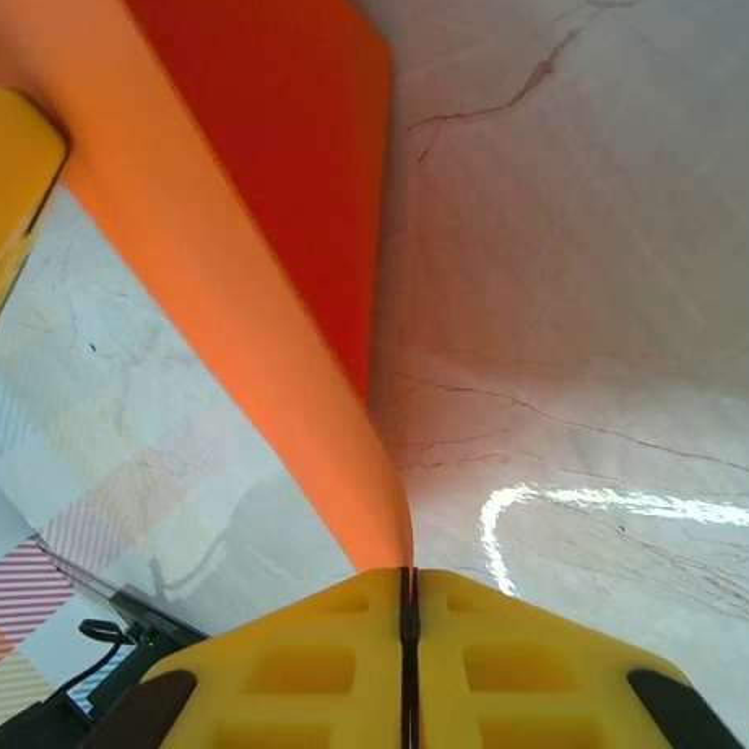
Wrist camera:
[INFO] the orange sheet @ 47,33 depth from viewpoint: 4.5 inches
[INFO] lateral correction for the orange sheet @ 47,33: left
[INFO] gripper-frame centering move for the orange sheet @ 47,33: 2.6 inches left / 3.0 inches up
